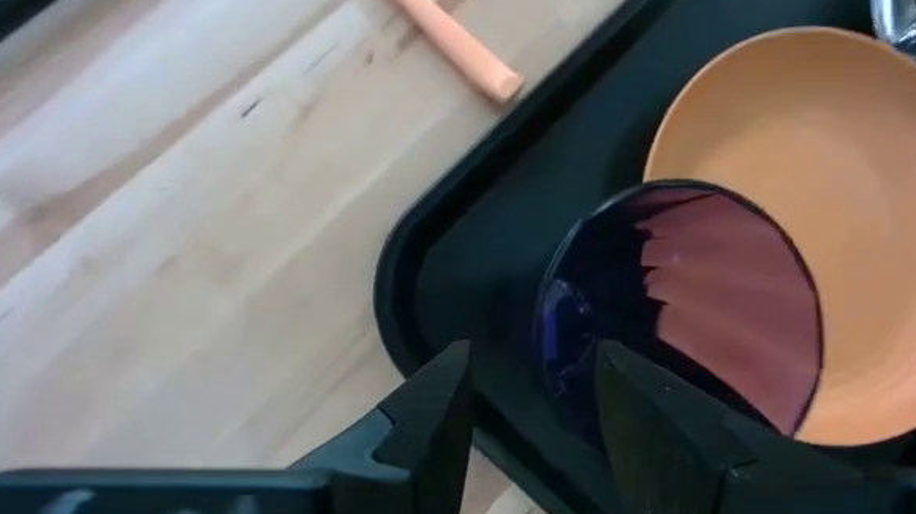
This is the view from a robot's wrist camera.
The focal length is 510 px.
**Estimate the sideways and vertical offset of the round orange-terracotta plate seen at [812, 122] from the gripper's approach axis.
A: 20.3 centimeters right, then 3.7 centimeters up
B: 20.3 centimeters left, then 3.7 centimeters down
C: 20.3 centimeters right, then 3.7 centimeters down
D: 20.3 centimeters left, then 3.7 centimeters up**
A

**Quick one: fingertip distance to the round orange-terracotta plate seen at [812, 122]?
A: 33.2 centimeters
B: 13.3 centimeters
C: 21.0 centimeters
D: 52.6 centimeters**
A

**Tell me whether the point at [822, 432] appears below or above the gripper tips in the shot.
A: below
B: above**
A

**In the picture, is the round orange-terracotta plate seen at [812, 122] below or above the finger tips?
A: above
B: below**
A

